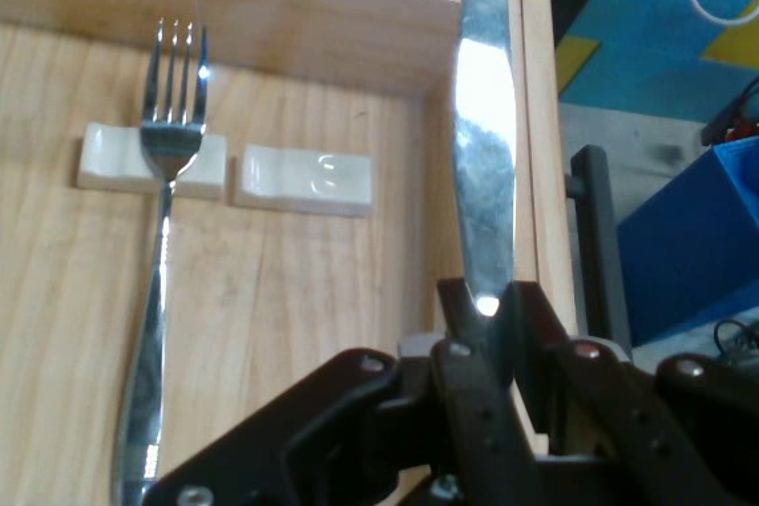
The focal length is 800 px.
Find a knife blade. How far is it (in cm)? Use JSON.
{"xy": [484, 89], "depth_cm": 18.3}
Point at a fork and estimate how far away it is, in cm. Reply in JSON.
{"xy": [172, 132], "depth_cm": 42.0}
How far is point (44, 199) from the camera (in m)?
0.42
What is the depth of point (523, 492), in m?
0.10
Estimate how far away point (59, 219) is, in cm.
41.6
